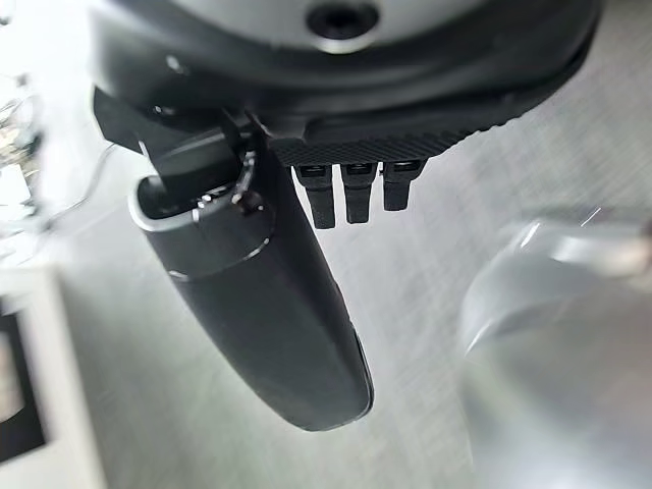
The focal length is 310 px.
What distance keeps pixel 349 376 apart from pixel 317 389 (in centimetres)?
1.1

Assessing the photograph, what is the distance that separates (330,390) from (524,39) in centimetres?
9.4

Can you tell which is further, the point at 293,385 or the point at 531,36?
the point at 293,385

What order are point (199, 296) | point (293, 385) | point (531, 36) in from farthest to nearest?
point (293, 385) → point (199, 296) → point (531, 36)

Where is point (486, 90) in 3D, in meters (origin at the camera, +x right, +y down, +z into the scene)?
(0.027, -0.028, 0.052)

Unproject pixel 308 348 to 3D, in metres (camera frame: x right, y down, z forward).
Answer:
(-0.005, 0.026, 0.084)

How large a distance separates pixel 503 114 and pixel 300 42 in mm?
39

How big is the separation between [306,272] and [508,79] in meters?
0.053

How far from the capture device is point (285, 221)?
6.8 cm

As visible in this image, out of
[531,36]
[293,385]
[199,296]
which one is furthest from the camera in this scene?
[293,385]

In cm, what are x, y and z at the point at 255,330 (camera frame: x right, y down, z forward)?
(-1.8, 1.9, 7.7)

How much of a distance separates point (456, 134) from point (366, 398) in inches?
3.38

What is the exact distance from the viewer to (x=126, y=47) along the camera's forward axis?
0.043m

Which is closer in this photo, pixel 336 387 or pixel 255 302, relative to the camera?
pixel 255 302

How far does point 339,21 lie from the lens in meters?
0.043

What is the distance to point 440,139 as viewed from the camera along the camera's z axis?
0.220 feet

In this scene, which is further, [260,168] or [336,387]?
[336,387]

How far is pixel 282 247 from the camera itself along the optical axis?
0.068 meters

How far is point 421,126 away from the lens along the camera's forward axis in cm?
6.1

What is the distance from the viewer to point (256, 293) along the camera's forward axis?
71 millimetres

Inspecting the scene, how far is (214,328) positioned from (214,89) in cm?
5.4

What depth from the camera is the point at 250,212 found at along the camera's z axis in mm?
61

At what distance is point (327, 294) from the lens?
0.081m
